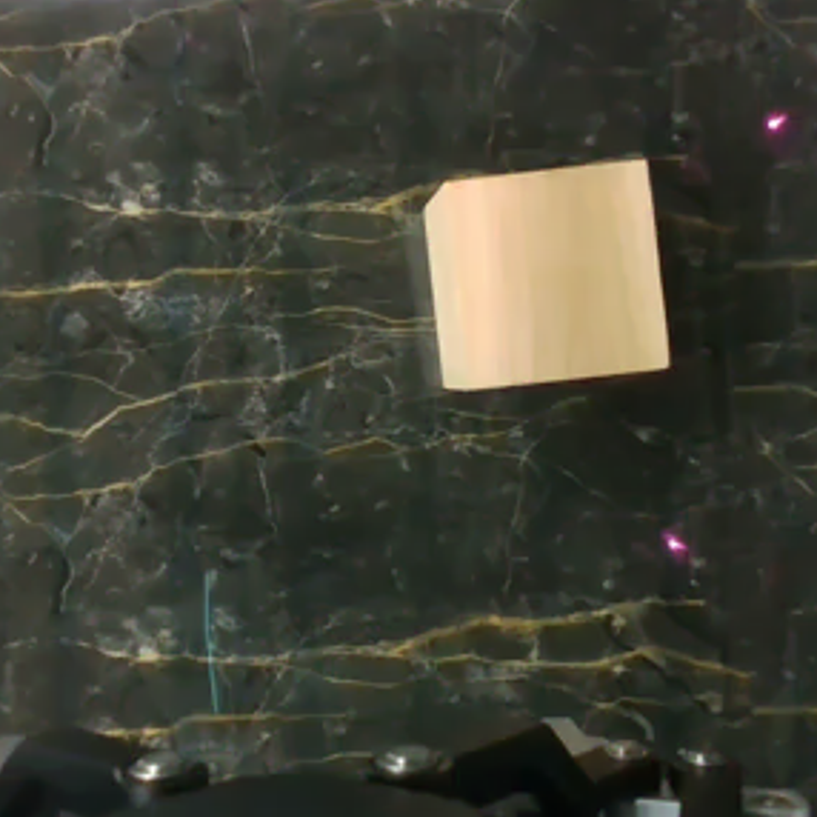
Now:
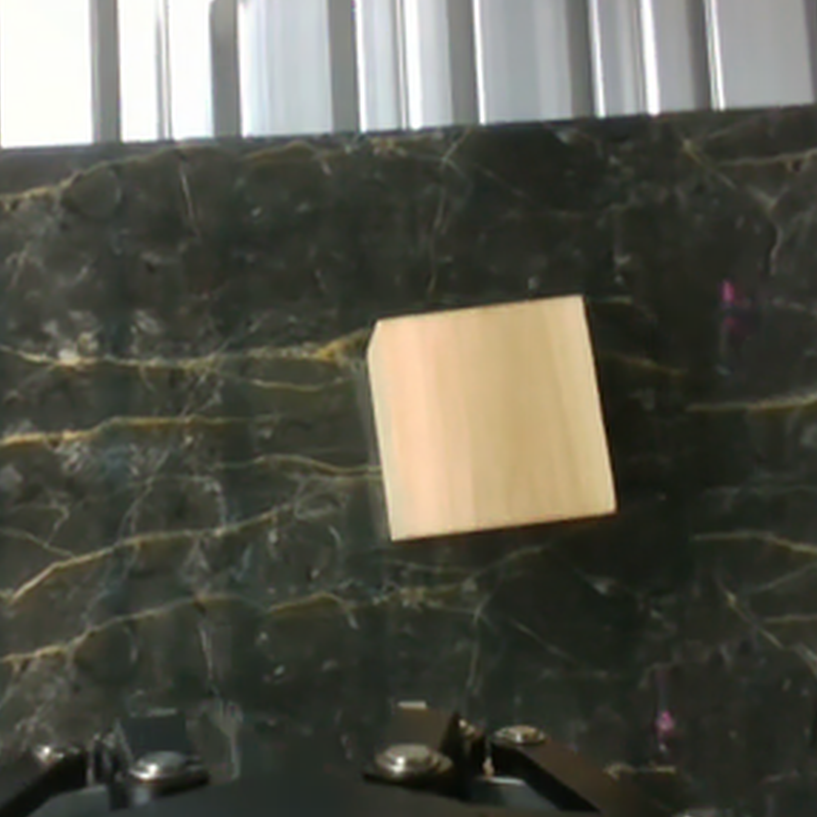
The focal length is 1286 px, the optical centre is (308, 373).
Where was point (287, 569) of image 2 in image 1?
[342, 415]
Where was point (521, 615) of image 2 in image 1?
[565, 462]
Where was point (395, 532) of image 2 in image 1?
[449, 383]
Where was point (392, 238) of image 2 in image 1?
[452, 92]
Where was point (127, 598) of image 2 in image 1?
[190, 439]
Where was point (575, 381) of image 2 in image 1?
[635, 241]
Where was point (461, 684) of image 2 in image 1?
[506, 523]
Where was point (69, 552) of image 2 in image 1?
[135, 396]
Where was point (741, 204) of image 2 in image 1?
[800, 63]
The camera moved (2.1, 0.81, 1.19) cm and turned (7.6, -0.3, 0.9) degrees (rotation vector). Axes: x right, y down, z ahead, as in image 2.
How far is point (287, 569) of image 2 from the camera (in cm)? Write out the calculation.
Match in image 1: (342, 415)
Lens distortion: small
Corrected for the turn = (342, 415) rotated by (-7.6, 0.3, -0.9) degrees = (351, 587)
Disparity in x = 351 - 287 = 64 px
Pixels from centre = 351 - 308 = 43 px
Depth = (focal length * move right - pixels from centre * move ahead) / disparity = (1286 * 2.1 - 43 * 1.19) / 64 = (2700.6 - 51.17) / 64 = 2649.43 / 64 = 41.4 cm
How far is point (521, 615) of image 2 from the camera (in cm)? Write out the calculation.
Match in image 1: (565, 462)
Lens distortion: small
Corrected for the turn = (565, 462) rotated by (-7.6, 0.3, -0.9) degrees = (579, 632)
Disparity in x = 579 - 521 = 58 px
Pixels from centre = 579 - 308 = 271 px
Depth = (focal length * move right - pixels from centre * move ahead) / disparity = (1286 * 2.1 - 271 * 1.19) / 58 = (2700.6 - 322.49) / 58 = 2378.11 / 58 = 41.0 cm
